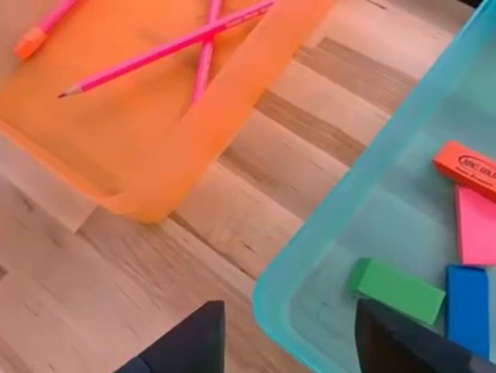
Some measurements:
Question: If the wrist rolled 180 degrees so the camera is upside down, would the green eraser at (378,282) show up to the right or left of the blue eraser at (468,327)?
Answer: Right.

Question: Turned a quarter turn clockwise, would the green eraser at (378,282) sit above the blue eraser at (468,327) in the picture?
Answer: Yes.

